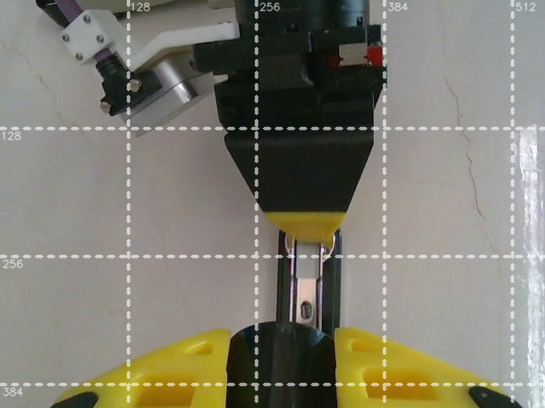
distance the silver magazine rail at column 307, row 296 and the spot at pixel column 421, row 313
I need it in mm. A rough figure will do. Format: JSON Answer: {"result_mm": 65}
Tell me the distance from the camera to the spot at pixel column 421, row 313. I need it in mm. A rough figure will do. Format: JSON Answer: {"result_mm": 218}
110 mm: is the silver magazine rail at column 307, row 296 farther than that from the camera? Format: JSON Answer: {"result": true}
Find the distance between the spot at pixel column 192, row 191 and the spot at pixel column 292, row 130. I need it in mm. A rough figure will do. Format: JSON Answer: {"result_mm": 126}
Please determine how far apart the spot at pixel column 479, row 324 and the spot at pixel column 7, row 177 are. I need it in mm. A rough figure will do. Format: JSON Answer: {"result_mm": 331}
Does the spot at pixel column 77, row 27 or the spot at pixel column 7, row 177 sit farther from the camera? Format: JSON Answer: {"result": "spot at pixel column 7, row 177"}
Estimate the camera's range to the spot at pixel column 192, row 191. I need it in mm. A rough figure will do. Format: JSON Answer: {"result_mm": 267}
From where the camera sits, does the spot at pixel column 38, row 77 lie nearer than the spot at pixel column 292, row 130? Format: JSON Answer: {"result": false}
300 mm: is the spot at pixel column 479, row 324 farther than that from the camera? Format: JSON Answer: {"result": false}
